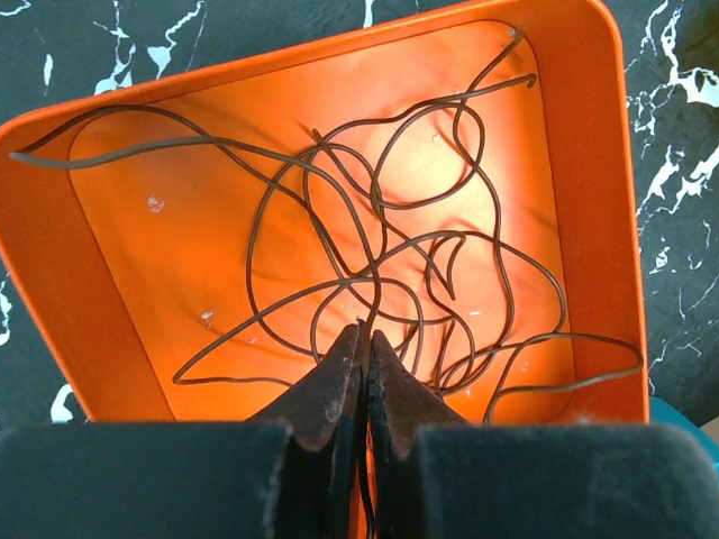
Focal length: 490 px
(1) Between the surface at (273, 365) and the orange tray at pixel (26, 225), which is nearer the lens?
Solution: Measured from the camera, the closer of the orange tray at pixel (26, 225) and the surface at (273, 365) is the orange tray at pixel (26, 225).
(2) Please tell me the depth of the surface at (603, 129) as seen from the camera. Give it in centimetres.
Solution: Seen from the camera, the surface at (603, 129) lies at a depth of 15.1 centimetres.
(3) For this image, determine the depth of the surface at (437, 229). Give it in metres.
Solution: The surface at (437, 229) lies at roughly 0.202 metres from the camera.
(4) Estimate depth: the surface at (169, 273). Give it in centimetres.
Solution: Relative to the camera, the surface at (169, 273) sits at a depth of 19.6 centimetres.
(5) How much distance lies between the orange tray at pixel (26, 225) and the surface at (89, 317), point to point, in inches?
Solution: Taking depth into account, the orange tray at pixel (26, 225) and the surface at (89, 317) are 1.5 inches apart.
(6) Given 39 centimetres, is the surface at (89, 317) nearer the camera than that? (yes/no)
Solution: yes
